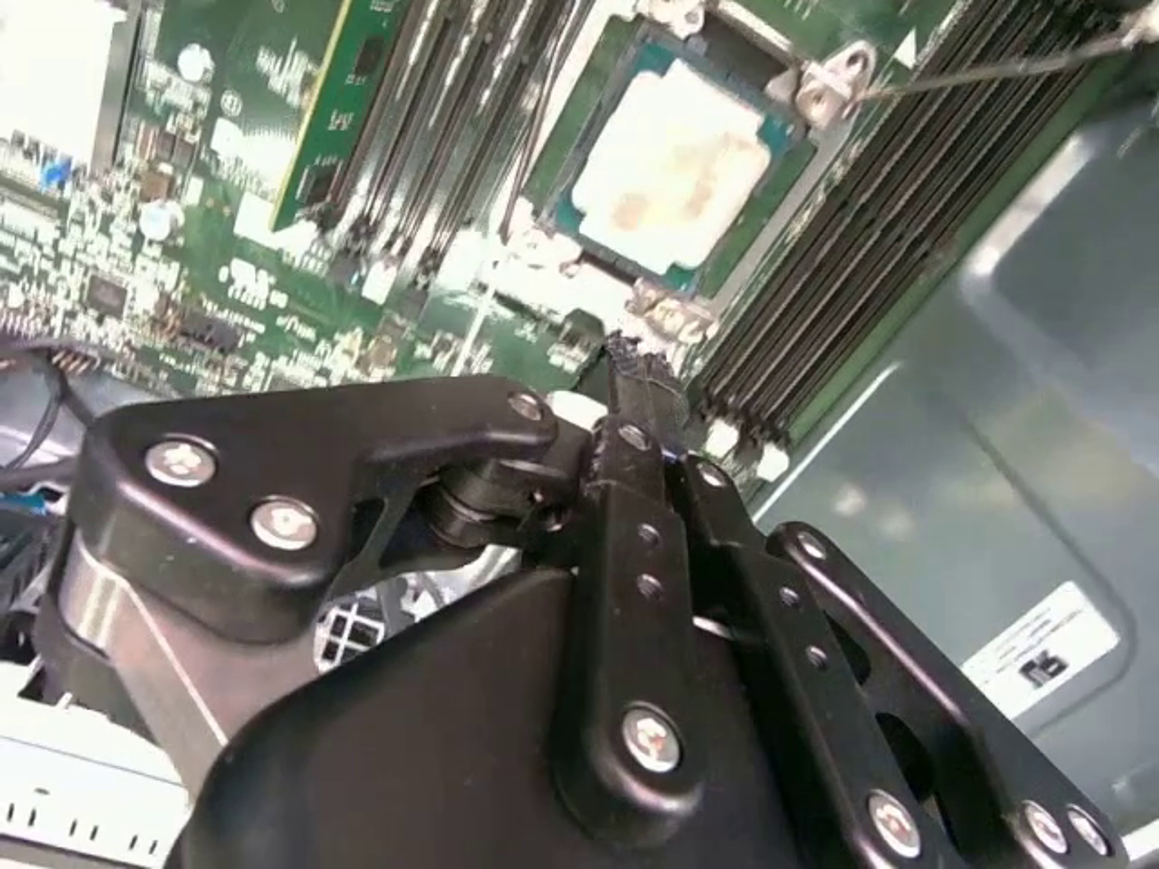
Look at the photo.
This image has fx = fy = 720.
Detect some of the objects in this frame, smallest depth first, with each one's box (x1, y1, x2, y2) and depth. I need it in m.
1. green circuit board: [273, 0, 409, 228]; 0.160 m
2. black memory slot: [694, 0, 1112, 436]; 0.196 m
3. green circuit board: [0, 0, 969, 395]; 0.211 m

